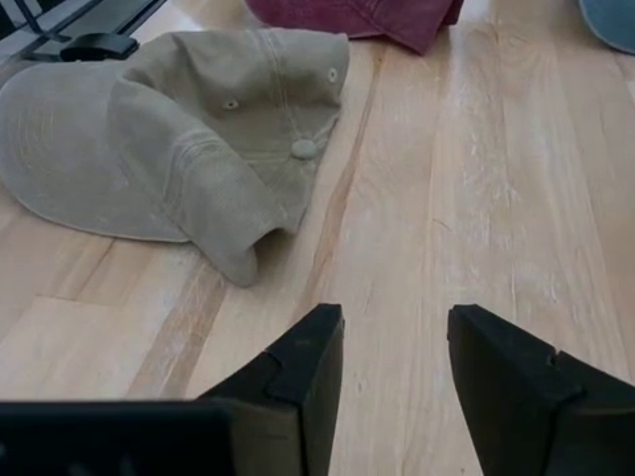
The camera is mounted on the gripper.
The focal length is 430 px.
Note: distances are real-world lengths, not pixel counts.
Distance (the spot at pixel x=7, y=319, the spot at pixel x=287, y=206) ... 0.145 meters.
distance the spot at pixel x=577, y=99 to the spot at pixel x=31, y=283 ... 0.363 meters.
nearer the camera, the spot at pixel x=577, y=99 or the spot at pixel x=171, y=111 ... The spot at pixel x=171, y=111.
camera range to the spot at pixel x=7, y=319 ... 0.216 meters.
the spot at pixel x=42, y=378 range from camera ... 0.195 meters.
